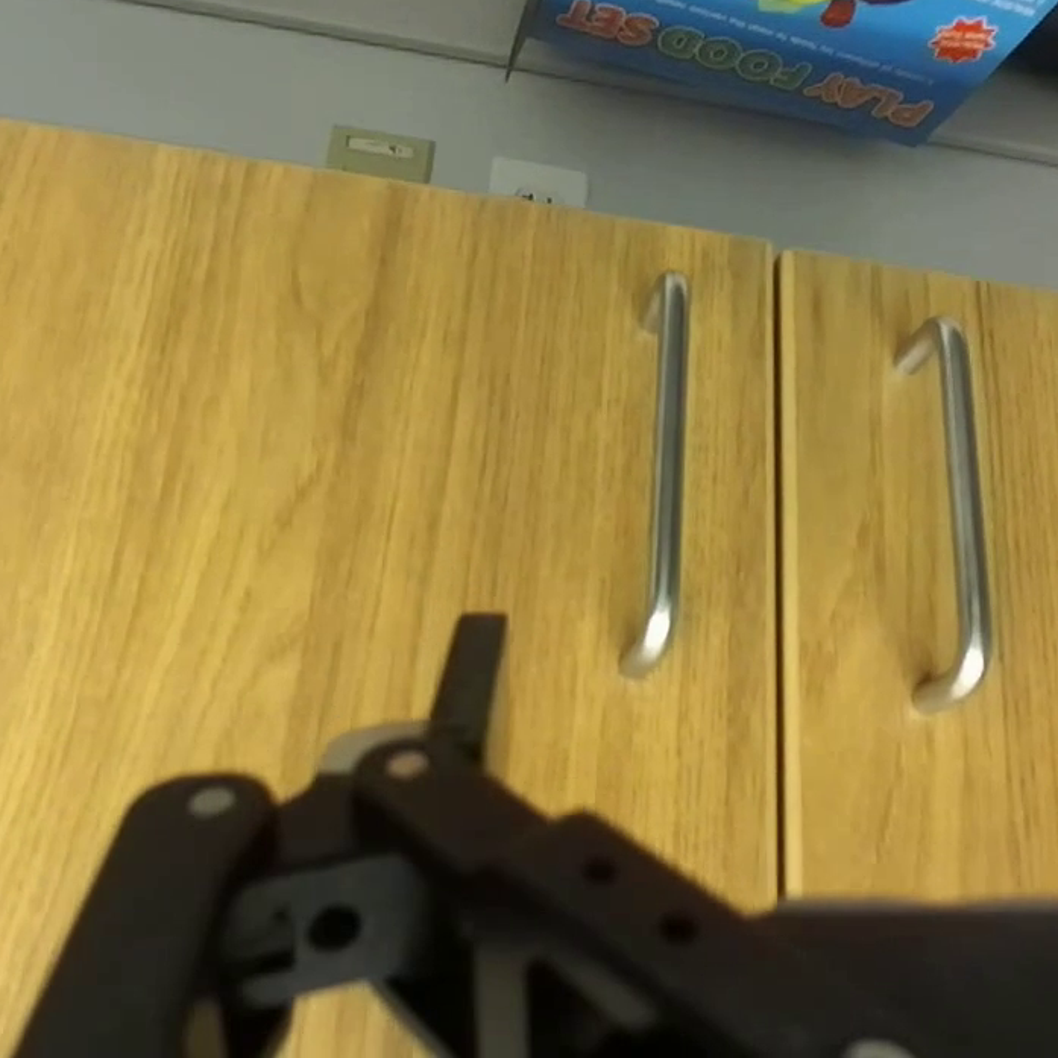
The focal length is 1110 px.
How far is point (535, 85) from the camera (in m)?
0.796
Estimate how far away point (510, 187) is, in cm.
76.5
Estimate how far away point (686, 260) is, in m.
0.329
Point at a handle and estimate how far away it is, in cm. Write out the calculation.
Location: (667, 319)
Edges: (648, 673), (678, 272)
Size in the image = √((678 − 648)² + (673 − 272)²) = 402 px
Actual size ≈ 10.4 cm
Depth = focal length × actual size / size in the image = 1110 × 10.4 / 402 = 28.7 cm
